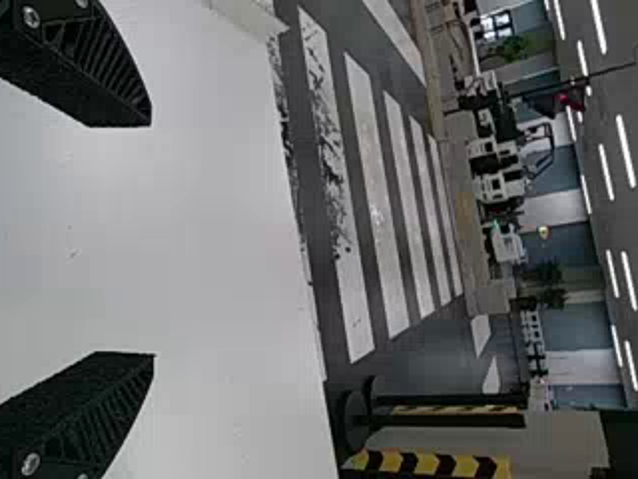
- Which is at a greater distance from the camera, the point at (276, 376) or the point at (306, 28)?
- the point at (306, 28)
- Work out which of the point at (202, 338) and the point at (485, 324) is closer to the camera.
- the point at (202, 338)
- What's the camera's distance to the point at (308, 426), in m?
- around 0.63 m
